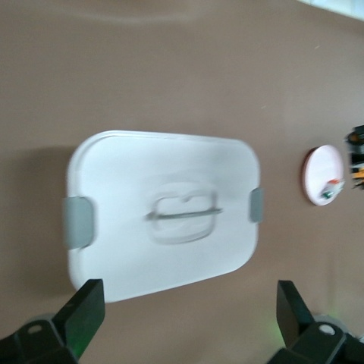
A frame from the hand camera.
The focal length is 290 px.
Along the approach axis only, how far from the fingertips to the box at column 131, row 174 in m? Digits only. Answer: 0.246
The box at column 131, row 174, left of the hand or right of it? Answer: left
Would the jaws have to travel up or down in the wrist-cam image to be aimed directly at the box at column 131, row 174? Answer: up
